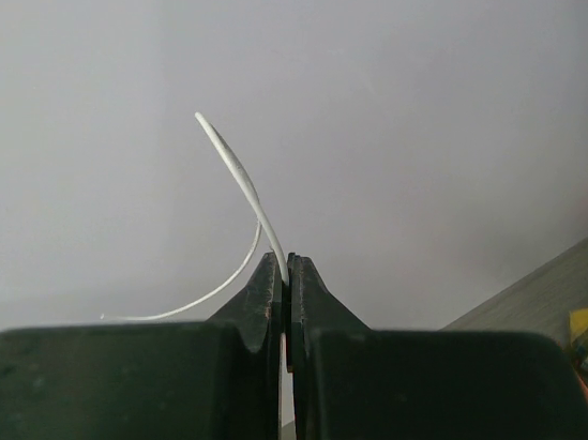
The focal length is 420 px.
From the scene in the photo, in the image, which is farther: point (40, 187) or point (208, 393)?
point (40, 187)

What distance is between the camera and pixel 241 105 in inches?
15.19

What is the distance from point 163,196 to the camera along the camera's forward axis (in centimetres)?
43.1

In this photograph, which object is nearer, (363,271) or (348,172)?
(348,172)

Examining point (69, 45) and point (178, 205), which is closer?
point (69, 45)

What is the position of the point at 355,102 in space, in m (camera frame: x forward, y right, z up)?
(0.402, 0.059, 0.113)

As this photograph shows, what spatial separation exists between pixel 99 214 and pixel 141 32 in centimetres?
19.1

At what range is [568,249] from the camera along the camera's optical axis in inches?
23.47

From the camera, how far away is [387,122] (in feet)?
1.383

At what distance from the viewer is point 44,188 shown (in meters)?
0.404

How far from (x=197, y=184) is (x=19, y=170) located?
162mm

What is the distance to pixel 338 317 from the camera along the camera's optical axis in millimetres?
88

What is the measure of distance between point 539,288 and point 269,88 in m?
0.485

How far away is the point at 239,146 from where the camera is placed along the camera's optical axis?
16.17 inches

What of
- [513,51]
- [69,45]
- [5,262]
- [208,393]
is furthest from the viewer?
[5,262]

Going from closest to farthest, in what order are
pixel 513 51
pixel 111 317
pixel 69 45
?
pixel 69 45 → pixel 513 51 → pixel 111 317

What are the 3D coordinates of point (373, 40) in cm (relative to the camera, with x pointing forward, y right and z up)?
(36.8, 7.0, 15.9)

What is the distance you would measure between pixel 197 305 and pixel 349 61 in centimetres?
34.5

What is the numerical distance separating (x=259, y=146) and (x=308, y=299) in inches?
12.98

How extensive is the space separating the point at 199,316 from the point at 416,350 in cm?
54.6

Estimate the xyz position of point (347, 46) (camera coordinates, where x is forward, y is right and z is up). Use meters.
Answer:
(0.368, 0.047, 0.153)

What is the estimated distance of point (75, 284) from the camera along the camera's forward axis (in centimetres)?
48.2

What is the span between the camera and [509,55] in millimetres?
398
